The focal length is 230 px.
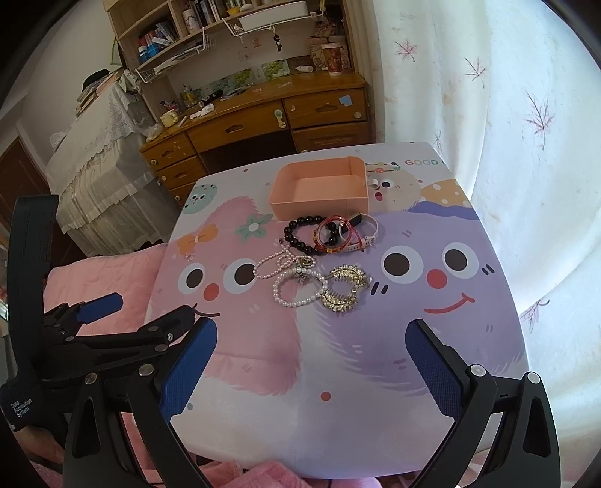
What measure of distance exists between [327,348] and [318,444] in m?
0.13

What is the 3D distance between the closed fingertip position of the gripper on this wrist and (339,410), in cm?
19.5

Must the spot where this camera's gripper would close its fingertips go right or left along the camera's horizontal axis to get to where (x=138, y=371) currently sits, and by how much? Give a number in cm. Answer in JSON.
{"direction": "left", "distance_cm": 6.4}

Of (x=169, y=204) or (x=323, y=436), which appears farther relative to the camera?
(x=169, y=204)

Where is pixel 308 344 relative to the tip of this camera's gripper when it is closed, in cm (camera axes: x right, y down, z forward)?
(-0.5, 8.1, 17.2)

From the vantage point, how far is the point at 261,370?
0.29 metres

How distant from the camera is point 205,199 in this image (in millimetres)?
545

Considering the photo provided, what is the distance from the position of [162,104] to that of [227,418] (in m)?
1.61

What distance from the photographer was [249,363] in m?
0.30

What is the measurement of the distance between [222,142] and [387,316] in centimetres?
105.1

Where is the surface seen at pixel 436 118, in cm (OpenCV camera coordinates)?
(30.3, -33.7, 41.9)

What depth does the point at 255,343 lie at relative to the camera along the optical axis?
31.5 cm

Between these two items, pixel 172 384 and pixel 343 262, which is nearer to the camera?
pixel 172 384

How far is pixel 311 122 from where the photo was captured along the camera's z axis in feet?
2.88

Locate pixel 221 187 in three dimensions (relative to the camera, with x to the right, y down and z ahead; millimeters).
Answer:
(-234, -185, 556)

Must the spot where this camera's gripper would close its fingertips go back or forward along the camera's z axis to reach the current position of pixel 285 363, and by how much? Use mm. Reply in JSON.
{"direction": "forward", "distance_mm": 162}

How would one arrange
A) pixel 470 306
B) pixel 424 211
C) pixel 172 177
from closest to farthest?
pixel 470 306 < pixel 424 211 < pixel 172 177

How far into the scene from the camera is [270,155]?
3.890 feet

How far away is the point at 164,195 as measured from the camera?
1.24m

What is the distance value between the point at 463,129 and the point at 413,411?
0.49m

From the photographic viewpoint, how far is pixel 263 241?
16.51 inches

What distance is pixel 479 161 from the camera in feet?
1.07

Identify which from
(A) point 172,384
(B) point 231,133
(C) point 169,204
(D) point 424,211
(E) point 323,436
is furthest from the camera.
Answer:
(C) point 169,204

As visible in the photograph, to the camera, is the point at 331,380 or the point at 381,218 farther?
the point at 381,218

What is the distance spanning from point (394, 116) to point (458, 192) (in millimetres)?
303

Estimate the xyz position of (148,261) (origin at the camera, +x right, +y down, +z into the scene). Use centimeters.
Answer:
(-56.2, 1.1, 65.6)
